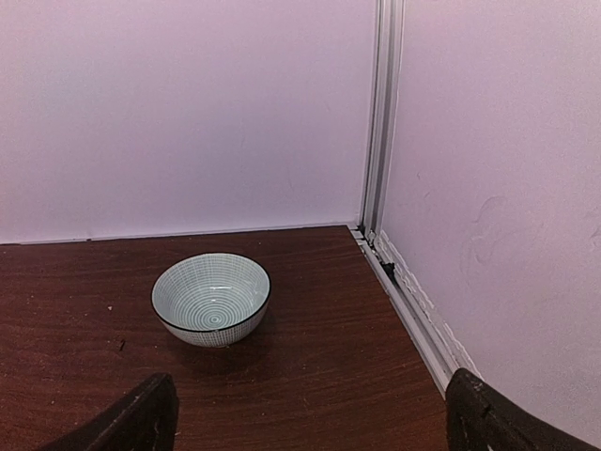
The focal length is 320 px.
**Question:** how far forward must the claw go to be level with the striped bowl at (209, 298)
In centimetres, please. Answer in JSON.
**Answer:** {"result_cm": 19.1}

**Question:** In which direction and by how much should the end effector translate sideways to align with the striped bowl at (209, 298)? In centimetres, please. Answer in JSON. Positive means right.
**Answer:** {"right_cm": -10.0}

